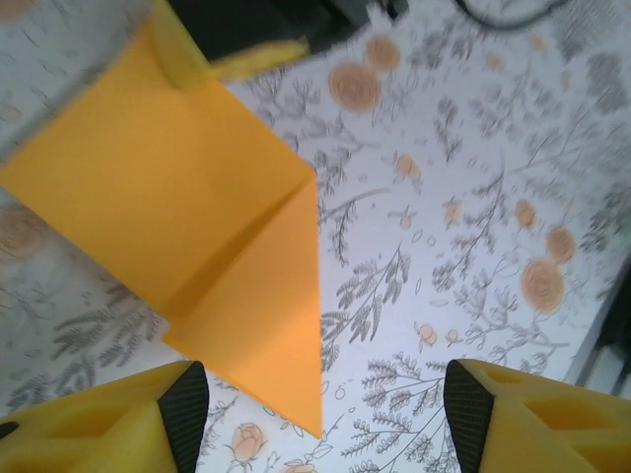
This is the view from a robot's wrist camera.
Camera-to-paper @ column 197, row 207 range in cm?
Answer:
Approximately 17.6 cm.
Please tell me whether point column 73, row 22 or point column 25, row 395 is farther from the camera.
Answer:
Point column 73, row 22.
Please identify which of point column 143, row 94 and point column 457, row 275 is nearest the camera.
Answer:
Point column 143, row 94.
